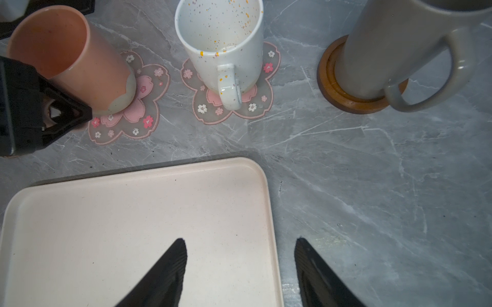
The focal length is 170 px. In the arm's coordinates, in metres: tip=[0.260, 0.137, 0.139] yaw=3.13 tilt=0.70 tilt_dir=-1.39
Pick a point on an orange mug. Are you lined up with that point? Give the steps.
Orange mug: pixel (55, 42)
Going straight down, the gripper lands at: (254, 215)
Gap right in the picture ≈ -0.243 m
Gap up in the picture ≈ 0.200 m
Picture right, in the arm's axes = (cos(yaw), sin(yaw)) = (cos(3.13), sin(3.13)) = (-1.000, 0.012)
Picture up, in the arm's axes = (-sin(yaw), cos(yaw)) = (-0.012, -1.000)
Move = gap right · picture right + gap up · picture up = -0.243 · (-1.000, 0.012) + 0.200 · (-0.012, -1.000) = (0.241, -0.203) m
New position = tip + move = (0.260, 0.137) + (0.241, -0.203) = (0.501, -0.066) m
Length of the move = √(0.241² + (-0.203)²) = 0.315 m
Lined up (within 0.02 m)? 0.315 ≥ 0.02, so no
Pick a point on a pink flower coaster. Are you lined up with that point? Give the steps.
Pink flower coaster: pixel (135, 122)
Going straight down, the gripper lands at: (254, 215)
Gap right in the picture ≈ -0.180 m
Gap up in the picture ≈ 0.125 m
Picture right, in the arm's axes = (cos(yaw), sin(yaw)) = (cos(3.13), sin(3.13)) = (-1.000, 0.012)
Picture up, in the arm's axes = (-sin(yaw), cos(yaw)) = (-0.012, -1.000)
Move = gap right · picture right + gap up · picture up = -0.180 · (-1.000, 0.012) + 0.125 · (-0.012, -1.000) = (0.178, -0.127) m
New position = tip + move = (0.260, 0.137) + (0.178, -0.127) = (0.438, 0.010) m
Length of the move = √(0.178² + (-0.127)²) = 0.219 m
Lined up (within 0.02 m)? 0.219 ≥ 0.02, so no
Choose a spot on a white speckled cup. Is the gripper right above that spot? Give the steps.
White speckled cup: pixel (219, 27)
Going straight down, the gripper lands at: (254, 215)
Gap right in the picture ≈ -0.039 m
Gap up in the picture ≈ 0.226 m
Picture right, in the arm's axes = (cos(yaw), sin(yaw)) = (cos(3.13), sin(3.13)) = (-1.000, 0.012)
Picture up, in the arm's axes = (-sin(yaw), cos(yaw)) = (-0.012, -1.000)
Move = gap right · picture right + gap up · picture up = -0.039 · (-1.000, 0.012) + 0.226 · (-0.012, -1.000) = (0.036, -0.226) m
New position = tip + move = (0.260, 0.137) + (0.036, -0.226) = (0.296, -0.089) m
Length of the move = √(0.036² + (-0.226)²) = 0.229 m
Lined up (within 0.02 m)? 0.229 ≥ 0.02, so no
